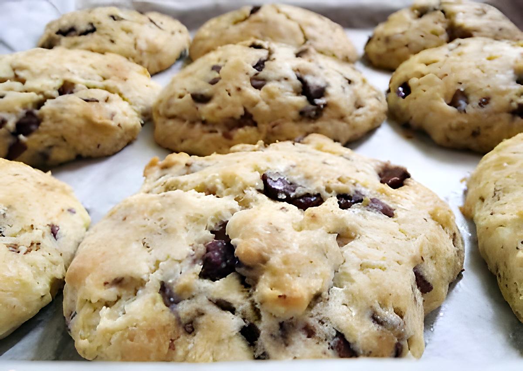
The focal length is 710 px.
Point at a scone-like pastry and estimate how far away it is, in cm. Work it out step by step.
Pixel: (264, 260)
Endpoints: (67, 282), (459, 238)
Apparent size = √((459 - 67)² + (282 - 238)²) = 394 px
Real size ≈ 8.6 cm
Distance = focal length × real size / apparent size = 710 × 8.6 / 394 = 15.5 cm
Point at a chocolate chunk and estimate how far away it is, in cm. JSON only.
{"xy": [218, 260], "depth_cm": 15.4}
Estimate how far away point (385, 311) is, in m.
0.15
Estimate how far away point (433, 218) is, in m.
0.17
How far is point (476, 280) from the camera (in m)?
0.18
